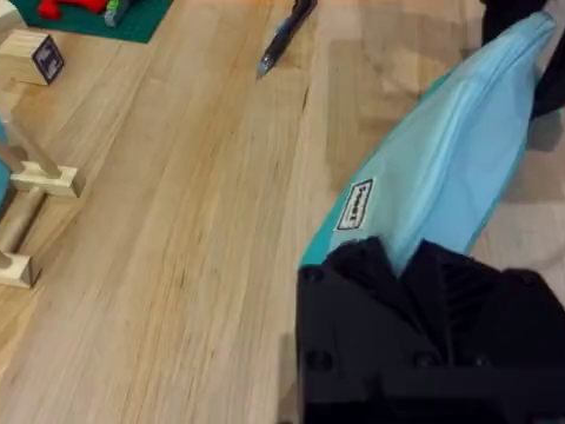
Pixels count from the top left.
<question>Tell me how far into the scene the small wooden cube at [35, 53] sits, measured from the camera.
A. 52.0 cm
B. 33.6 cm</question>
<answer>B. 33.6 cm</answer>
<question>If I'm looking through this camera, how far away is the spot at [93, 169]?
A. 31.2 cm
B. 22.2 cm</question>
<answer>A. 31.2 cm</answer>
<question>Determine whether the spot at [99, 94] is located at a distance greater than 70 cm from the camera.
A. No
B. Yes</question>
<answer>A. No</answer>
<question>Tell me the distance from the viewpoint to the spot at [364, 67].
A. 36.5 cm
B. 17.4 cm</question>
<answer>A. 36.5 cm</answer>
